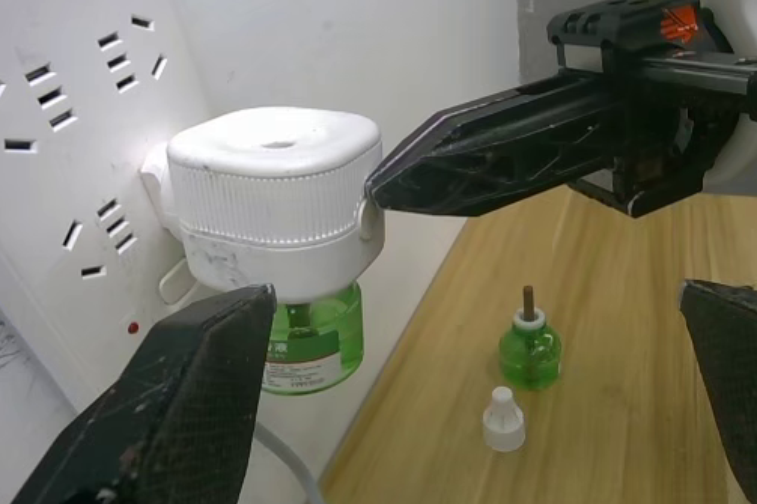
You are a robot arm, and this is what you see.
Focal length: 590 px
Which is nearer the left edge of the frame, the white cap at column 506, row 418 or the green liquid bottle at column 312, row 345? the green liquid bottle
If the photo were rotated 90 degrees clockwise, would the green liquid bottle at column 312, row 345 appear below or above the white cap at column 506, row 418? above
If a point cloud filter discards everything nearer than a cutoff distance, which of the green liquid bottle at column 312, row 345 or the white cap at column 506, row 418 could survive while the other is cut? the white cap
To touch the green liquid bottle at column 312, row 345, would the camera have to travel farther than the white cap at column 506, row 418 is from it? no
